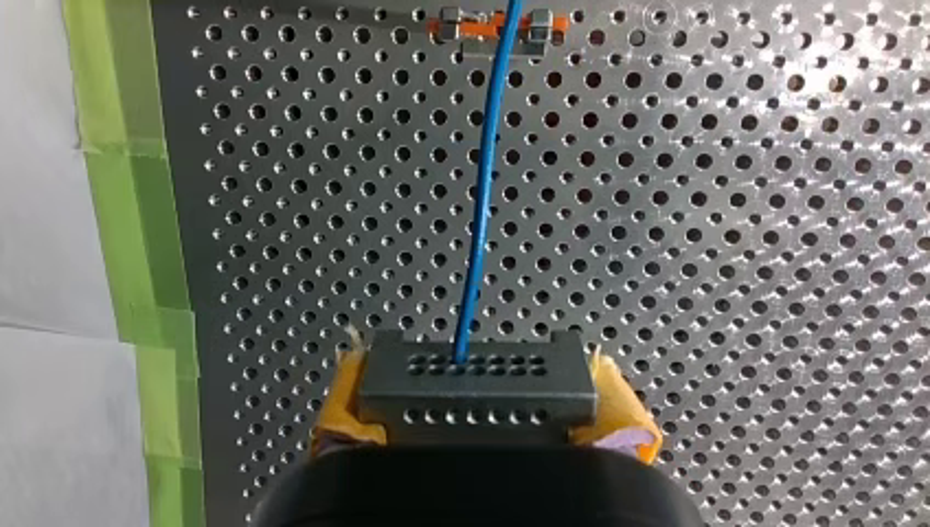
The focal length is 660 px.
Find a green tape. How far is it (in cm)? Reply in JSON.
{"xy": [110, 38], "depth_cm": 35.7}
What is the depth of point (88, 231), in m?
0.40
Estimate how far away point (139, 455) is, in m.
0.45
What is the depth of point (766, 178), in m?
0.35
